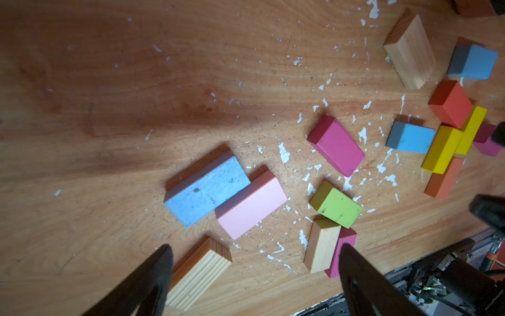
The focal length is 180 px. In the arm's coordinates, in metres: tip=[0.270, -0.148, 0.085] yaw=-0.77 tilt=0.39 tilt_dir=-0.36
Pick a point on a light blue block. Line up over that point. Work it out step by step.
Light blue block: pixel (206, 190)
Going straight down, the gripper lands at: (231, 198)
Offset right in the picture ~ -0.019 m
Offset up in the picture ~ 0.012 m
Picture right, in the arm's axes = (cos(yaw), sin(yaw)) = (cos(-0.77), sin(-0.77)) = (0.718, -0.696)
Picture up, in the arm's axes = (-sin(yaw), cos(yaw)) = (0.696, 0.718)
Move = offset right * picture right + offset up * picture up = -0.019 * (0.718, -0.696) + 0.012 * (0.696, 0.718) = (-0.005, 0.022) m
Goal = tip + move = (0.270, -0.148) + (-0.005, 0.022) = (0.265, -0.126) m
Length of the move = sqrt((-0.005)**2 + 0.022**2) = 0.023 m
Already lined up (within 0.02 m)? 0.023 >= 0.02, so no
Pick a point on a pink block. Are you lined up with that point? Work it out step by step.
Pink block: pixel (258, 200)
Going straight down, the gripper lands at: (231, 198)
Offset right in the picture ~ 0.023 m
Offset up in the picture ~ -0.005 m
Picture right, in the arm's axes = (cos(yaw), sin(yaw)) = (cos(-0.77), sin(-0.77)) = (0.718, -0.696)
Picture up, in the arm's axes = (-sin(yaw), cos(yaw)) = (0.696, 0.718)
Move = offset right * picture right + offset up * picture up = 0.023 * (0.718, -0.696) + (-0.005) * (0.696, 0.718) = (0.013, -0.020) m
Goal = tip + move = (0.270, -0.148) + (0.013, -0.020) = (0.283, -0.168) m
Length of the move = sqrt(0.013**2 + (-0.020)**2) = 0.024 m
Lined up (within 0.02 m)? 0.024 >= 0.02, so no
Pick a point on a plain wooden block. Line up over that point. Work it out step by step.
Plain wooden block: pixel (407, 46)
Going straight down, the gripper lands at: (231, 198)
Offset right in the picture ~ 0.167 m
Offset up in the picture ~ 0.113 m
Picture right, in the arm's axes = (cos(yaw), sin(yaw)) = (cos(-0.77), sin(-0.77)) = (0.718, -0.696)
Picture up, in the arm's axes = (-sin(yaw), cos(yaw)) = (0.696, 0.718)
Move = offset right * picture right + offset up * picture up = 0.167 * (0.718, -0.696) + 0.113 * (0.696, 0.718) = (0.199, -0.035) m
Goal = tip + move = (0.270, -0.148) + (0.199, -0.035) = (0.469, -0.183) m
Length of the move = sqrt(0.199**2 + (-0.035)**2) = 0.202 m
Already lined up (within 0.02 m)? 0.202 >= 0.02, so no
